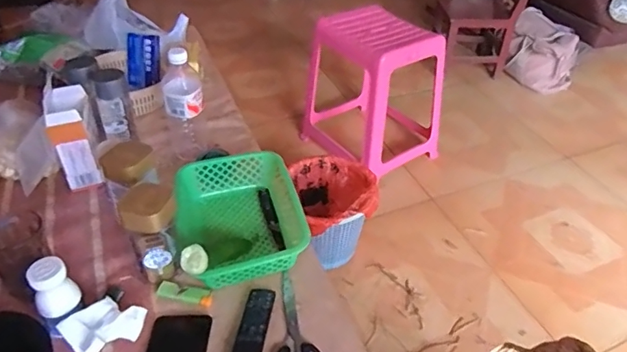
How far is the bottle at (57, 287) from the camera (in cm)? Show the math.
Opposite edges: (38, 259), (66, 315)
Actual span: about 7.7 cm
Apparent span = sqrt((66 - 38)^2 + (315 - 259)^2) = 63 px
Focal length: about 480 px
Depth = focal length * actual span / apparent span = 480 * 7.7 / 63 = 58.7 cm
